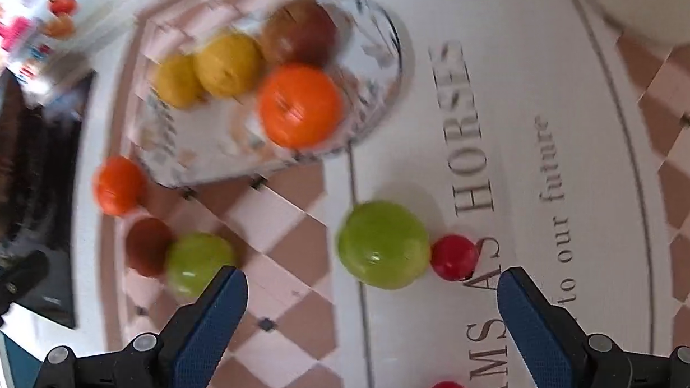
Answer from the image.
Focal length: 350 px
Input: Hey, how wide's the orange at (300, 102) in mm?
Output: Around 62 millimetres
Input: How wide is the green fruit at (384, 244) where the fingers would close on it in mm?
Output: Around 58 millimetres
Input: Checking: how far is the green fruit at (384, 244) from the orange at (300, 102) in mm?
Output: Around 110 millimetres
